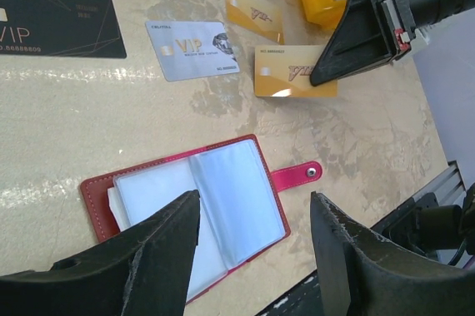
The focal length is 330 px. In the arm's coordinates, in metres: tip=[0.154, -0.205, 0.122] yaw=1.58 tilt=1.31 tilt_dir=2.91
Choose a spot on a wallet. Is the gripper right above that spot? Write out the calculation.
Wallet: at (243, 221)
Spot straight below the gripper: (151, 223)
Gap right in the picture ≈ 0.074 m
Gap up in the picture ≈ 0.008 m
Picture right, in the arm's axes = (cos(yaw), sin(yaw)) = (cos(1.58), sin(1.58)) = (-0.009, 1.000)
Picture up, in the arm's axes = (-sin(yaw), cos(yaw)) = (-1.000, -0.009)
Move = gap right × picture right + gap up × picture up = 0.074 × (-0.009, 1.000) + 0.008 × (-1.000, -0.009) = (-0.009, 0.074) m
New position = tip + move = (0.154, -0.205) + (-0.009, 0.074) = (0.145, -0.131) m
Distance to move = √((-0.009)² + 0.074²) = 0.075 m
Lined up (within 0.02 m)? 0.075 ≥ 0.02, so no
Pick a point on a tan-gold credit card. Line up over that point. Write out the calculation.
Tan-gold credit card: at (284, 67)
Spot straight below the gripper: (151, 223)
Gap right in the picture ≈ 0.108 m
Gap up in the picture ≈ 0.166 m
Picture right, in the arm's axes = (cos(yaw), sin(yaw)) = (cos(1.58), sin(1.58)) = (-0.009, 1.000)
Picture up, in the arm's axes = (-sin(yaw), cos(yaw)) = (-1.000, -0.009)
Move = gap right × picture right + gap up × picture up = 0.108 × (-0.009, 1.000) + 0.166 × (-1.000, -0.009) = (-0.167, 0.107) m
New position = tip + move = (0.154, -0.205) + (-0.167, 0.107) = (-0.013, -0.098) m
Distance to move = √((-0.167)² + 0.107²) = 0.198 m
Already lined up (within 0.02 m)? 0.198 ≥ 0.02, so no
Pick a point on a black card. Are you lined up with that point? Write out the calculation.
Black card: at (47, 19)
Spot straight below the gripper: (151, 223)
Gap right in the picture ≈ -0.091 m
Gap up in the picture ≈ 0.125 m
Picture right, in the arm's axes = (cos(yaw), sin(yaw)) = (cos(1.58), sin(1.58)) = (-0.009, 1.000)
Picture up, in the arm's axes = (-sin(yaw), cos(yaw)) = (-1.000, -0.009)
Move = gap right × picture right + gap up × picture up = -0.091 × (-0.009, 1.000) + 0.125 × (-1.000, -0.009) = (-0.124, -0.092) m
New position = tip + move = (0.154, -0.205) + (-0.124, -0.092) = (0.030, -0.297) m
Distance to move = √((-0.124)² + (-0.092)²) = 0.154 m
Lined up (within 0.02 m)? 0.154 ≥ 0.02, so no
